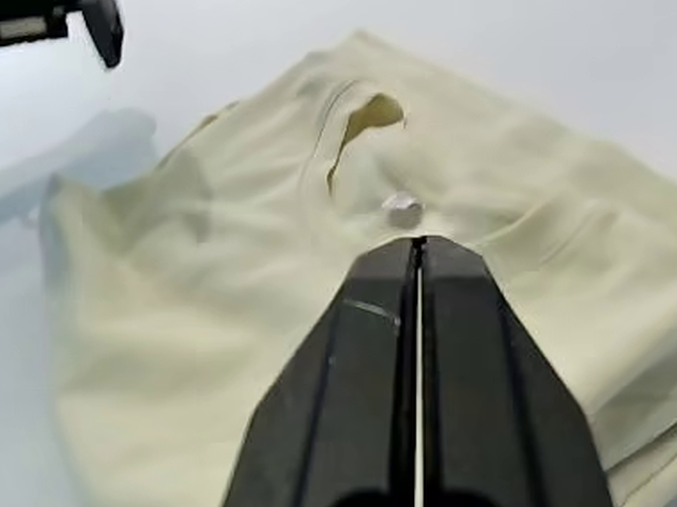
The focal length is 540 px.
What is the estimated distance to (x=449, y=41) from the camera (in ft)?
1.078

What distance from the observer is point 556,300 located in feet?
0.565

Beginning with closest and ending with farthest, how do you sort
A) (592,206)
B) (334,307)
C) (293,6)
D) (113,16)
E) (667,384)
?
(334,307) < (667,384) < (592,206) < (113,16) < (293,6)

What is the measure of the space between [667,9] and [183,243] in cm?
28.8

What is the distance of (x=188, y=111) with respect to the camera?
38.2cm

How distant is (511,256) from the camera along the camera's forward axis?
0.193 meters

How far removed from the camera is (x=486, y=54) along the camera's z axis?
0.306 m

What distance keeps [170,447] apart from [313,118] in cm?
18.2

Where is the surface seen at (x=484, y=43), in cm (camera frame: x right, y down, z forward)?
(8.9, -12.8, 31.4)

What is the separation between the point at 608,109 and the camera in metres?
0.239

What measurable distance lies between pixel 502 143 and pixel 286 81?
15.4 centimetres

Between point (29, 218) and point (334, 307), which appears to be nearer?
point (334, 307)

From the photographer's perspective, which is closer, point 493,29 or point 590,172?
point 590,172

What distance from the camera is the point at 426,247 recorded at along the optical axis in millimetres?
90

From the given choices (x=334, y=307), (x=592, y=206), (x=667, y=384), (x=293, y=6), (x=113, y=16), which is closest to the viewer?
(x=334, y=307)

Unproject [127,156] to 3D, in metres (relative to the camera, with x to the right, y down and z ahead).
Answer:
(-0.132, -0.063, 0.368)

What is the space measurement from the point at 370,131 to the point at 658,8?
0.181 m

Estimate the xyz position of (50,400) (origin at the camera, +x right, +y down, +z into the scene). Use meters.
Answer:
(-0.110, 0.057, 0.237)

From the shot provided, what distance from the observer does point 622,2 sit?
293mm

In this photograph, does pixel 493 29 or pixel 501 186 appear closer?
pixel 501 186

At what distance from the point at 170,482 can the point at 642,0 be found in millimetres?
334

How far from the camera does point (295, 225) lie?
0.251 m

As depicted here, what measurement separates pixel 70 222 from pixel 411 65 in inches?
7.91
